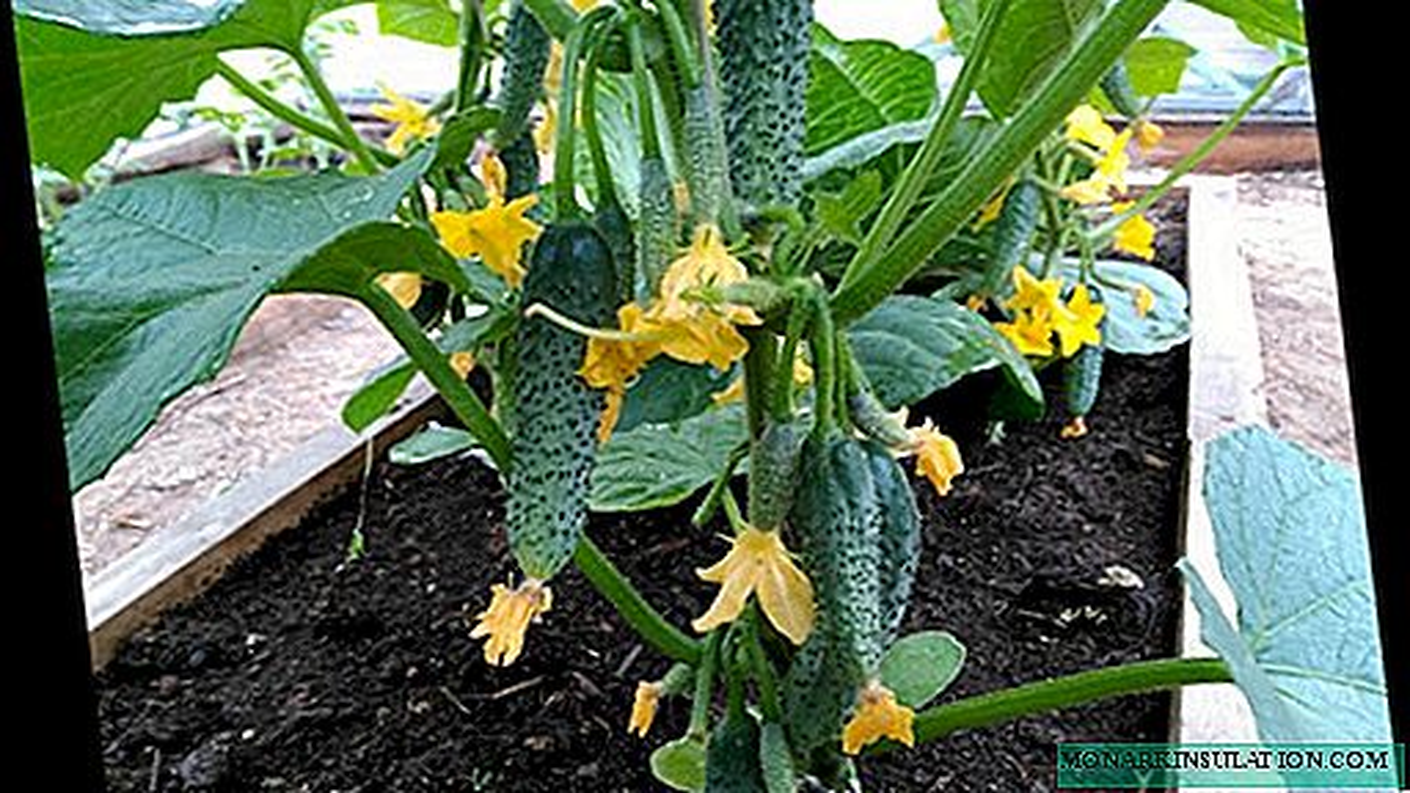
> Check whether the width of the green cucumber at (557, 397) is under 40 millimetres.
yep
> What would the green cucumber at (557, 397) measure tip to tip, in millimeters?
101 millimetres, roughly.
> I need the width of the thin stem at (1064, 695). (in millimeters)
Probably around 8 millimetres.
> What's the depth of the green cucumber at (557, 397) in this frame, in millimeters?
About 684 millimetres.
